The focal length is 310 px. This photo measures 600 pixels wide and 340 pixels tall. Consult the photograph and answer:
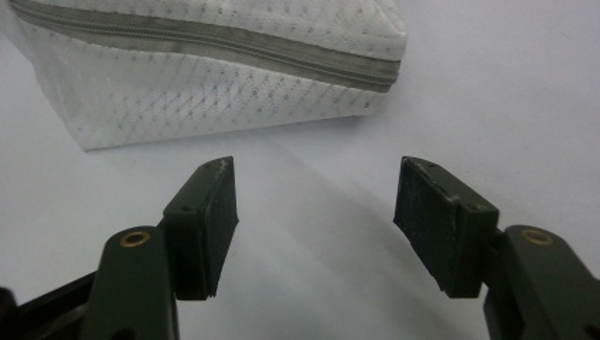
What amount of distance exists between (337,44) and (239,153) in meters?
0.066

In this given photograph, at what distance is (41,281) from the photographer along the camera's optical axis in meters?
0.133

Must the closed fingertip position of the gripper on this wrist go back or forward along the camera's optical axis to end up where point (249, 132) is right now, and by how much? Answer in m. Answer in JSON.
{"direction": "forward", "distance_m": 0.037}

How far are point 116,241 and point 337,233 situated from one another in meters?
0.081

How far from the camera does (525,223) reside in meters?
0.116

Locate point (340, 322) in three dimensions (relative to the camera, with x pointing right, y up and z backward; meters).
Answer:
(0.015, -0.055, -0.111)

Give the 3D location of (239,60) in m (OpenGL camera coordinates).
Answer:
(-0.023, 0.044, -0.122)

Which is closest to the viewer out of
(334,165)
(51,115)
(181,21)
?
(181,21)

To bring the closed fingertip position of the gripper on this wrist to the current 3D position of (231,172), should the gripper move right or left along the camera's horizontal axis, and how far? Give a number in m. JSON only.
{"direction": "left", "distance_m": 0.030}

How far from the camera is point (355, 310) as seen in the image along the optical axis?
0.112 metres

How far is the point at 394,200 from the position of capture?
12.7 cm

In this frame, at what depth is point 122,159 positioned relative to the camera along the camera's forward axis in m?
0.153

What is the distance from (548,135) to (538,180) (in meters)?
0.023

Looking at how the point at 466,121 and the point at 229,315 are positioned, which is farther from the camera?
the point at 466,121

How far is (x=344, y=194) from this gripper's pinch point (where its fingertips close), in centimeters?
2.1

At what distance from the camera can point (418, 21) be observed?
16.5cm

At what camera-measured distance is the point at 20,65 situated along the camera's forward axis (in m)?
0.193

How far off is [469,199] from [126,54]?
0.127 m

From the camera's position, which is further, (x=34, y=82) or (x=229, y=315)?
(x=34, y=82)

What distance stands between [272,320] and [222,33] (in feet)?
0.360

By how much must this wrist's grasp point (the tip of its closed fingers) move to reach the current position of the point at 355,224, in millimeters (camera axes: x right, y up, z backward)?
(14, -14, -13)

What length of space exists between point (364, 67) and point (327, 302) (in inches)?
3.56

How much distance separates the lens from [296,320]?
0.371 feet

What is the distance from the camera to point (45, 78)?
5.21 inches

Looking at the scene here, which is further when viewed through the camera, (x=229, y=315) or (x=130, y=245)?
(x=229, y=315)

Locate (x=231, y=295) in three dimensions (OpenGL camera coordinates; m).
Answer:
(-0.026, -0.049, -0.120)

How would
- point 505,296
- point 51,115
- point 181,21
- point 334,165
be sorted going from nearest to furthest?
point 505,296
point 181,21
point 334,165
point 51,115
